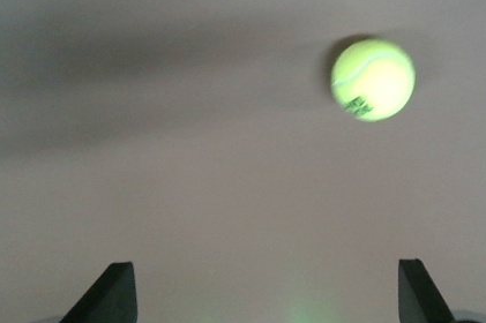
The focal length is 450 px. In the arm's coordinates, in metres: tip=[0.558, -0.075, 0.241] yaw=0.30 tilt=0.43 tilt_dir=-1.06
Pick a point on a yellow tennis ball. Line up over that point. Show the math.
Yellow tennis ball: pixel (374, 77)
Spot straight below the gripper: (251, 29)
Error right in the image ≈ 0.093 m
Error up in the image ≈ -0.025 m
Image right, in the arm's axes = (cos(yaw), sin(yaw)) = (cos(0.30), sin(0.30)) = (0.955, 0.296)
Image up, in the arm's axes = (-sin(yaw), cos(yaw)) = (-0.296, 0.955)
Move = error right * image right + error up * image up = 0.093 * (0.955, 0.296) + (-0.025) * (-0.296, 0.955) = (0.096, 0.004) m
Goal = tip + move = (0.558, -0.075) + (0.096, 0.004) = (0.654, -0.071) m
Distance to move = sqrt(0.096^2 + 0.004^2) = 0.096 m
Already lined up (within 0.02 m)? 0.096 >= 0.02, so no
